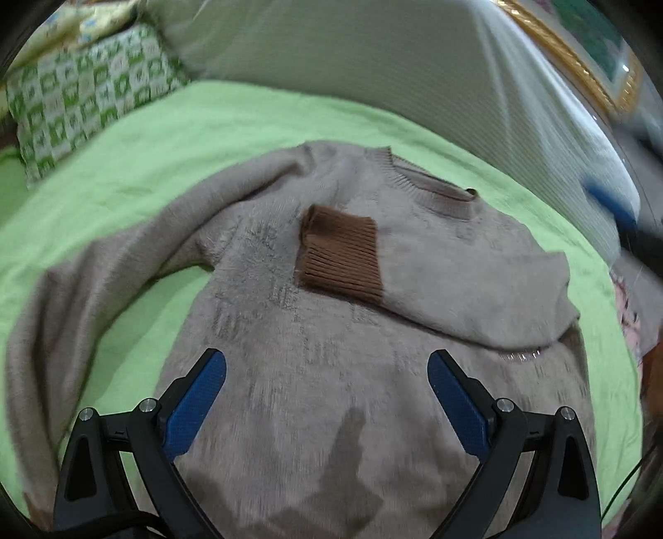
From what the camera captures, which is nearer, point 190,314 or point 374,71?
point 190,314

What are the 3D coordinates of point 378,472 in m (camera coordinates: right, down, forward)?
(0.031, 0.114, 0.116)

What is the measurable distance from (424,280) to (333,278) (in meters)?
0.08

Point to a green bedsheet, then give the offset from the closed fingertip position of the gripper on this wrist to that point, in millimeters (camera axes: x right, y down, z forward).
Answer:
(207, 125), offset (-156, -239, 142)

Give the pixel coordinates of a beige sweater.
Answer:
(332, 373)

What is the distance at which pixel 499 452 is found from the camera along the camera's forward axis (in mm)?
44

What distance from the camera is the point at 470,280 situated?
21.8 centimetres

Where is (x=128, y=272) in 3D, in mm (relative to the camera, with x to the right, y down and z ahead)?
(-124, -4, 127)

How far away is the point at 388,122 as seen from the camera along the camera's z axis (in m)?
0.35

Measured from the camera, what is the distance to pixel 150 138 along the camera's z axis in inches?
9.60

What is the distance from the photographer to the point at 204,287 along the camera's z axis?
167 millimetres

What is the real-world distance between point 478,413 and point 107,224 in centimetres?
29.1

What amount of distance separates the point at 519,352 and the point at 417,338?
0.13 m

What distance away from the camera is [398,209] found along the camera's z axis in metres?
0.25

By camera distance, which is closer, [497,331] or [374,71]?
[497,331]

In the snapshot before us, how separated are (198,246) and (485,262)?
28.0 centimetres

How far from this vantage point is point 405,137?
1.165 feet

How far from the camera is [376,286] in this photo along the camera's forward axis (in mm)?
186

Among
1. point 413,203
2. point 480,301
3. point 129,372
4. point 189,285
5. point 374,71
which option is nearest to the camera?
point 129,372
